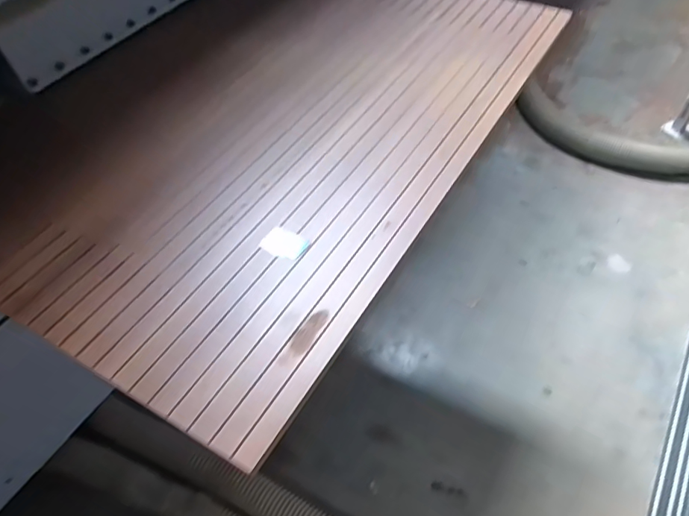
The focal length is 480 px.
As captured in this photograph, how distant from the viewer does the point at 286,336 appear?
1.878ft

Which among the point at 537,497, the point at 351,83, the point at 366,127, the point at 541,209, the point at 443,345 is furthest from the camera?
the point at 541,209

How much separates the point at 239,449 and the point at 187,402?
8.7 cm

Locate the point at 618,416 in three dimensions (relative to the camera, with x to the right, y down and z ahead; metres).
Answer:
(0.777, 0.452, 1.296)

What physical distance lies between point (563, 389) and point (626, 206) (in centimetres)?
94.3

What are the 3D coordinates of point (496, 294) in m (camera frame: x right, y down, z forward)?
(0.526, 0.131, 1.634)

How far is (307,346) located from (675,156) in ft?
7.140

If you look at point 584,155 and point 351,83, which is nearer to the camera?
point 351,83

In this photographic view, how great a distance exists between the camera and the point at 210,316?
0.596 meters

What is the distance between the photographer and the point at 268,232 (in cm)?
68.7

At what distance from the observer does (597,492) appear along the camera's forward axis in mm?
1164

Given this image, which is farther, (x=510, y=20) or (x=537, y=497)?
(x=537, y=497)

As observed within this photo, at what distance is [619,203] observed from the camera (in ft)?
6.453

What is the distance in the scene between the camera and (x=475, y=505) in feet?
4.031

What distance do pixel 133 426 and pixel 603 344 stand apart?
1425 millimetres

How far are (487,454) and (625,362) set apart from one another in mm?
527

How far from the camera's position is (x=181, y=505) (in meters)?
1.243

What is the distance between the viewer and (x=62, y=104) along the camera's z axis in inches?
37.68

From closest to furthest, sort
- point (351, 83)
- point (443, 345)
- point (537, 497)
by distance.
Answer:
1. point (351, 83)
2. point (537, 497)
3. point (443, 345)

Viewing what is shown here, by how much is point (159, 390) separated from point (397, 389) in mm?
1042

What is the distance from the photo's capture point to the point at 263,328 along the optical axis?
0.582 metres

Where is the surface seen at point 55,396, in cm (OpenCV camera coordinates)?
(-67.8, 32.8, 108.8)

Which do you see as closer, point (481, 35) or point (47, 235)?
point (47, 235)
